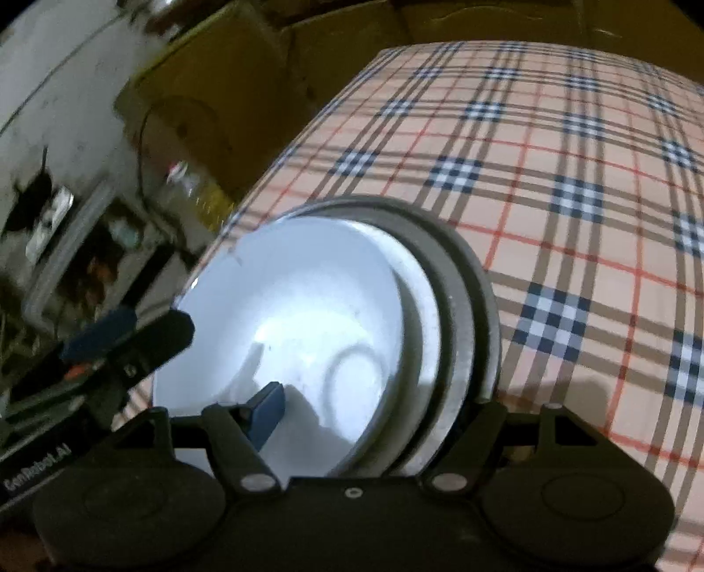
<question>Determine the additional camera distance of the surface at column 317, row 64 over the surface at column 429, row 136. [meters] Just the number.</question>
<answer>0.447</answer>
<question>what depth is the surface at column 468, row 98 at
[meters] Just the number.</question>
<answer>0.303</answer>
<question>Distance, the surface at column 572, row 231 to the surface at column 468, row 98 (meters)? Just the number.</question>
<answer>0.218</answer>
<question>Work out how far the surface at column 244, row 549 is from the camera's viewpoint. [meters] Just the number.</question>
<answer>0.038</answer>
<question>What is the distance between the camera and the surface at column 418, row 529 (meters)? Just the number.</question>
<answer>0.044</answer>
<question>From this vantage point, how far off is the surface at column 572, row 231 (meters)? Just the number.</question>
<answer>0.192</answer>
<question>What is the depth value of the surface at column 184, row 195 (meters)? Just the number.</question>
<answer>1.004</answer>
